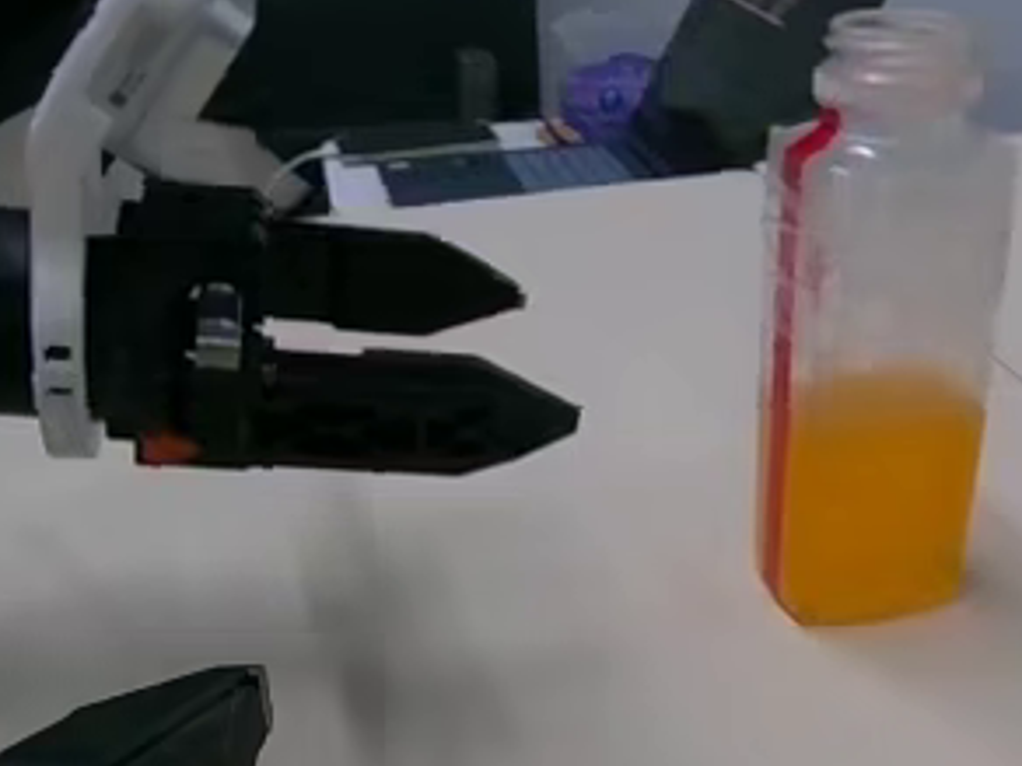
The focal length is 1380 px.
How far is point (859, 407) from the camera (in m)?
0.34
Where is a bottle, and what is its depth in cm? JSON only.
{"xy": [883, 194], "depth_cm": 31.2}
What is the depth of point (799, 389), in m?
0.34
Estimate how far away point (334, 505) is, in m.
0.43
